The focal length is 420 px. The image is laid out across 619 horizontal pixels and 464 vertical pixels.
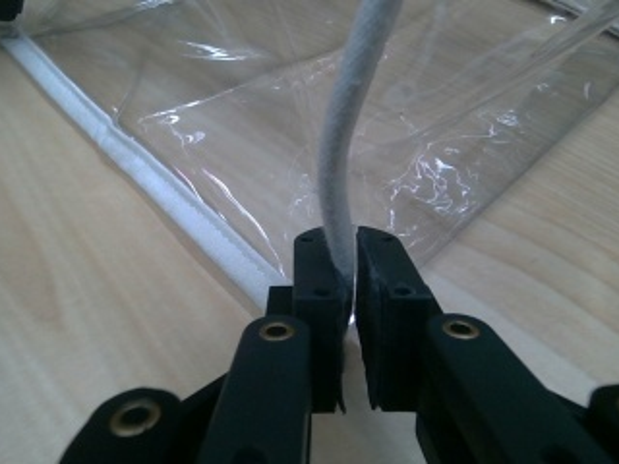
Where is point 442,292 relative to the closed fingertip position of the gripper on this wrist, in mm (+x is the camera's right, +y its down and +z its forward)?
(31, 12, 13)

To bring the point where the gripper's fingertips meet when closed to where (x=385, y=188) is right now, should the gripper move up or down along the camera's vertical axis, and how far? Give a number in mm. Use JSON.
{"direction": "up", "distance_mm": 22}

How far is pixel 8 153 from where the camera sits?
0.15m

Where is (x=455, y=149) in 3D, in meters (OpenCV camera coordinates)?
(0.056, -0.032, 0.162)

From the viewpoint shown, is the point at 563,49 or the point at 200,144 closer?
the point at 200,144

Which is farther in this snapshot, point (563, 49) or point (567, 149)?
point (563, 49)

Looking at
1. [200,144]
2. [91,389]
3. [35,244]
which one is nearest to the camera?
[91,389]

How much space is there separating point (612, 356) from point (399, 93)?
12.3 cm

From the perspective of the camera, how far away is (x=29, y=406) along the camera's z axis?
0.330 feet

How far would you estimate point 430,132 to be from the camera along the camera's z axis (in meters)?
0.17

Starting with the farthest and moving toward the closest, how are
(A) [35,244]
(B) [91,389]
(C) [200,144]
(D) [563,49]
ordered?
(D) [563,49]
(C) [200,144]
(A) [35,244]
(B) [91,389]

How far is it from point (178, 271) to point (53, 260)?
38mm

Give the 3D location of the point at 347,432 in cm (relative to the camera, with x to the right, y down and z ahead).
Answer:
(0.9, 4.9, 10.2)

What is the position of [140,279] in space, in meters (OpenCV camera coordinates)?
(-0.049, 0.014, 0.122)

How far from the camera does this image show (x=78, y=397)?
0.336ft

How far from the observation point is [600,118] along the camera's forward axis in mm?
180

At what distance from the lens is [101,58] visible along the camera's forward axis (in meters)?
0.18

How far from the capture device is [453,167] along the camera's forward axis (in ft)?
0.51

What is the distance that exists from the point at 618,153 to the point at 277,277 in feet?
0.50

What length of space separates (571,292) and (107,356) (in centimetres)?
13.5

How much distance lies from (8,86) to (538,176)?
0.21 m

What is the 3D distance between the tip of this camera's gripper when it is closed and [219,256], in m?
0.04

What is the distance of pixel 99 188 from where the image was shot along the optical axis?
141 millimetres

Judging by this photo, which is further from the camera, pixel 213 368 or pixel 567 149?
pixel 567 149

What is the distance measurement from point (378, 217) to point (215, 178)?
58mm

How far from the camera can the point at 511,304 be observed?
12.5 cm

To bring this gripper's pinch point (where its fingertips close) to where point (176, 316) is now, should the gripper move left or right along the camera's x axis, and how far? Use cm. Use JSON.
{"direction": "left", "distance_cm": 4.5}
